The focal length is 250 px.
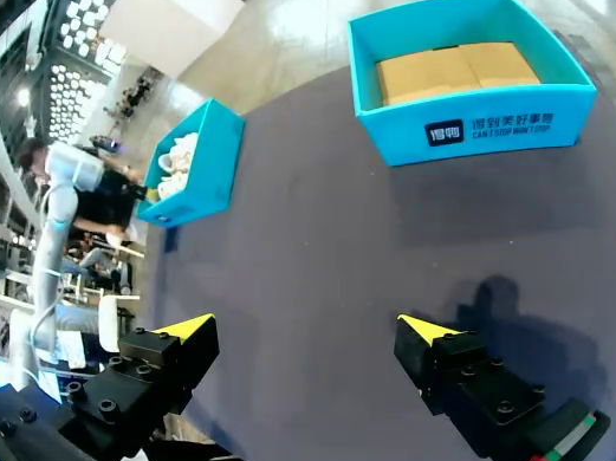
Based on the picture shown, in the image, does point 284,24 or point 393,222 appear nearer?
point 393,222

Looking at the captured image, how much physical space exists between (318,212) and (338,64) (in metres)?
1.92

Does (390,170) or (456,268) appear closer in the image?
(456,268)

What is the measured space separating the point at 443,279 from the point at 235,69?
11.934 feet

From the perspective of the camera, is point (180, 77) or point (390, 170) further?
point (180, 77)

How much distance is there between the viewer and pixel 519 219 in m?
0.26

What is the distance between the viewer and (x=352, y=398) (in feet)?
1.08

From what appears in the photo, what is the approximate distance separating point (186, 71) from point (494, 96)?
20.849ft

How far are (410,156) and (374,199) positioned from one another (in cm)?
9.5

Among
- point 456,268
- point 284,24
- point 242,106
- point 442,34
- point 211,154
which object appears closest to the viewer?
point 456,268

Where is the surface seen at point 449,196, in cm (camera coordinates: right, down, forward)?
(21.7, -5.1, 33.5)

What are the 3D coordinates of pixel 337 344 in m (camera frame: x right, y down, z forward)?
(0.048, 0.186, 0.374)

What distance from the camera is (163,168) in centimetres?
73.0

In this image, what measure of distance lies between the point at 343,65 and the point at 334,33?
67.2 cm

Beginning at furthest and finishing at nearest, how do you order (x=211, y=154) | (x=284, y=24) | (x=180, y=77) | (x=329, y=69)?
(x=180, y=77), (x=284, y=24), (x=329, y=69), (x=211, y=154)

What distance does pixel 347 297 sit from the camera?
1.275 ft

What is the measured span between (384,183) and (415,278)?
0.17 m

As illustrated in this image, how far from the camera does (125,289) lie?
2798 mm

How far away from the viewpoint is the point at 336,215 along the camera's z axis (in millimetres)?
439

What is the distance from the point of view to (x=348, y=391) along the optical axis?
0.34 meters

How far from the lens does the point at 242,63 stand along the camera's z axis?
2784 mm

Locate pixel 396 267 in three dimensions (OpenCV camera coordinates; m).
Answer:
(0.134, 0.056, 0.357)

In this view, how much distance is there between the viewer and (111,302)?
142.4 cm
